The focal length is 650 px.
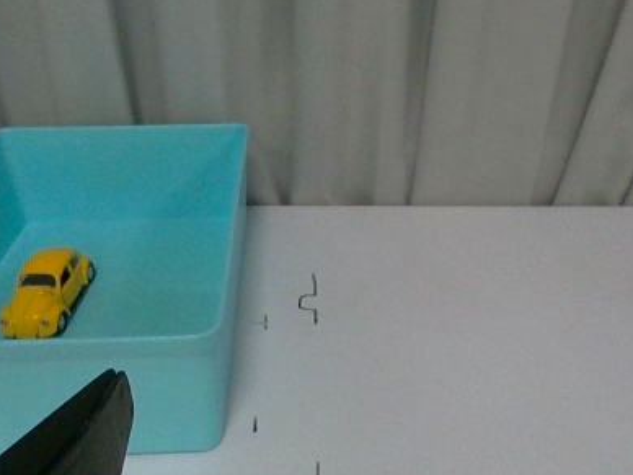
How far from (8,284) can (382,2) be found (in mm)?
397

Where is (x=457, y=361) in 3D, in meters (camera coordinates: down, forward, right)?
(0.094, 0.492, 0.107)

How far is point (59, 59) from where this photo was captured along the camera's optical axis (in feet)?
1.794

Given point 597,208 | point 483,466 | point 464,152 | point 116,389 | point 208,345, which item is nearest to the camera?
point 116,389

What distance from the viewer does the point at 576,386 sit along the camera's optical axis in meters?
0.471

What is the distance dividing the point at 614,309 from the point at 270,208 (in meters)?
0.328

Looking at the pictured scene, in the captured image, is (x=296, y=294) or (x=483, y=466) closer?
(x=483, y=466)

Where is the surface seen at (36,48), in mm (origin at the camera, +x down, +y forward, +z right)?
(-157, 541, -232)

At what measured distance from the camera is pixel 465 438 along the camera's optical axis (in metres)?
0.422

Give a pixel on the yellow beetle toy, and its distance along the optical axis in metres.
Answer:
[49, 292], 0.494 metres

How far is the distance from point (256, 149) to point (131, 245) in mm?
146

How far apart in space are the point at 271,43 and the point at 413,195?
191mm

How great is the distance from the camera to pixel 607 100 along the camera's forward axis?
0.582m

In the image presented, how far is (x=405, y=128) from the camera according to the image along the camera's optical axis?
59.3cm

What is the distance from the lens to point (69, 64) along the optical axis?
552 millimetres

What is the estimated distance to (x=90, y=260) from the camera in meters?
0.570

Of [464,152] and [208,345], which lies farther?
[464,152]

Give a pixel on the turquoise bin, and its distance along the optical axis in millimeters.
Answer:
(196, 377), 365 millimeters

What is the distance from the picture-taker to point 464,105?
578 mm
